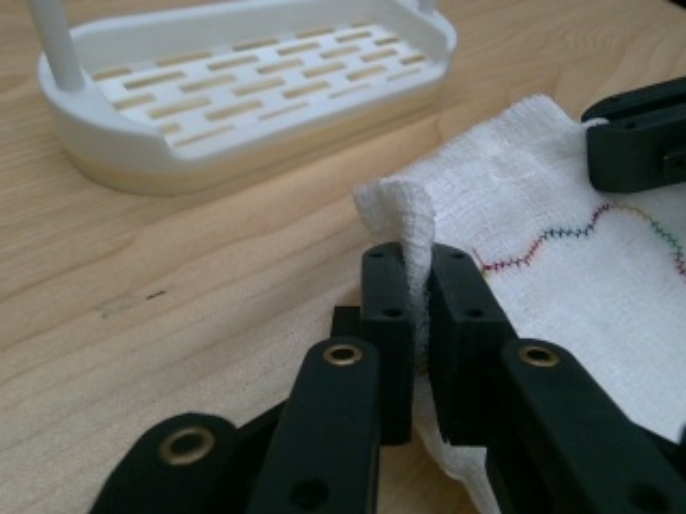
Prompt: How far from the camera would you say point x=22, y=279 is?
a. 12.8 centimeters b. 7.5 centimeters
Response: a

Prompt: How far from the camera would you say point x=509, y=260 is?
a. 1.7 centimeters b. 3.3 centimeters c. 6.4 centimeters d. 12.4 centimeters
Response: d

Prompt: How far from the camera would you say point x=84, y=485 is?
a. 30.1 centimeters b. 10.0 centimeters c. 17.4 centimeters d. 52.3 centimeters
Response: b

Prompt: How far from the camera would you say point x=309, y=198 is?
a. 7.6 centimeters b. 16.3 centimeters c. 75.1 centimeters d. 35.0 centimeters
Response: b

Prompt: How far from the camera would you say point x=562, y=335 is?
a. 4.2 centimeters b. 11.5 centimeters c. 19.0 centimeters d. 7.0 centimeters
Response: b

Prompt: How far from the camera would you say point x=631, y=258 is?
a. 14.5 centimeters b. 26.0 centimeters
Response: a

